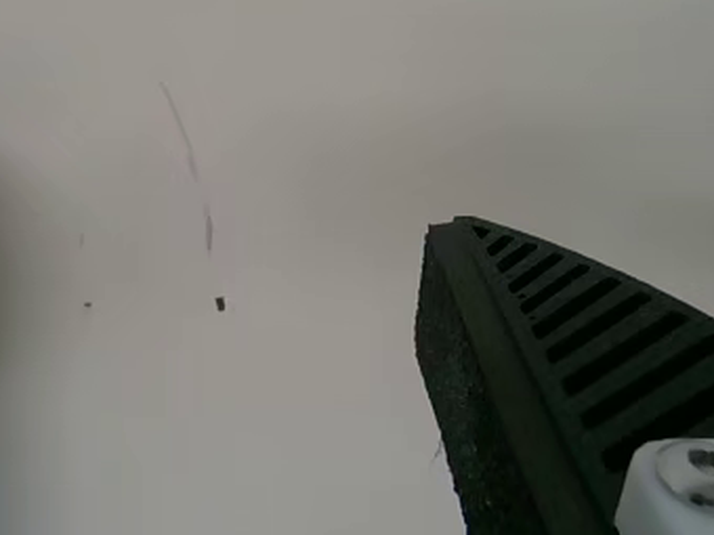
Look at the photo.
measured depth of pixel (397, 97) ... 409 millimetres
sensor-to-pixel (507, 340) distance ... 99 millimetres
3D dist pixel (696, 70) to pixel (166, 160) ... 272 millimetres
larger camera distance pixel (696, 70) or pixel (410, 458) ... pixel (696, 70)
